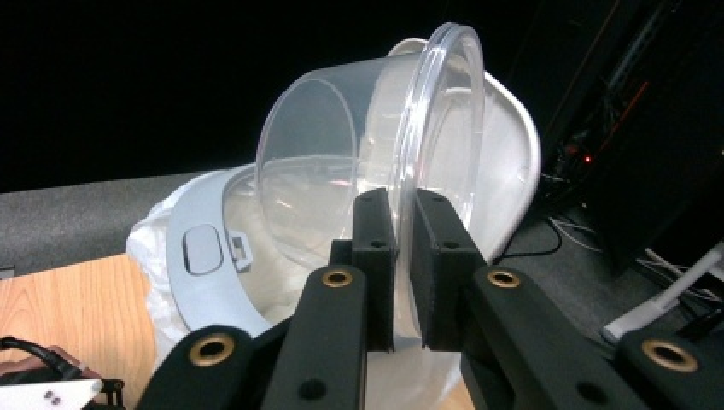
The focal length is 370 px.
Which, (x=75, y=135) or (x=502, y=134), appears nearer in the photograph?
(x=502, y=134)

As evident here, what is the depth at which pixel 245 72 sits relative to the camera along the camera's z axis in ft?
4.186

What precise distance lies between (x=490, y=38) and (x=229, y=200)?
1.473 metres

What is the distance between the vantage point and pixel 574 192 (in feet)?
5.838

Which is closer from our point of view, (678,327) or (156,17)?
(156,17)

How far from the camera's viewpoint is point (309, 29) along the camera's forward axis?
1.279m

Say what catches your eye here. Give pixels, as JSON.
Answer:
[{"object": "clear plastic cup", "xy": [359, 171]}]

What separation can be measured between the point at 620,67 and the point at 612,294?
0.951 meters

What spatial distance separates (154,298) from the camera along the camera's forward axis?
0.238 m

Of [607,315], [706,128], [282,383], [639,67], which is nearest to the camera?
[282,383]

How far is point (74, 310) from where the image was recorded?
0.440m

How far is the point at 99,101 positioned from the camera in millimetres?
1138

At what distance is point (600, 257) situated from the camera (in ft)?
5.580

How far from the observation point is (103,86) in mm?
1113

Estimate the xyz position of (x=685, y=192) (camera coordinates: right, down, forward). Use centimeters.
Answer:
(105.6, -4.5, 119.4)

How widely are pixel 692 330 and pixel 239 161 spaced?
4.898 feet

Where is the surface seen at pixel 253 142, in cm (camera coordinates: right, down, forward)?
(-42.6, -25.2, 147.5)

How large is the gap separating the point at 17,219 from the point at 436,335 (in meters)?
1.714
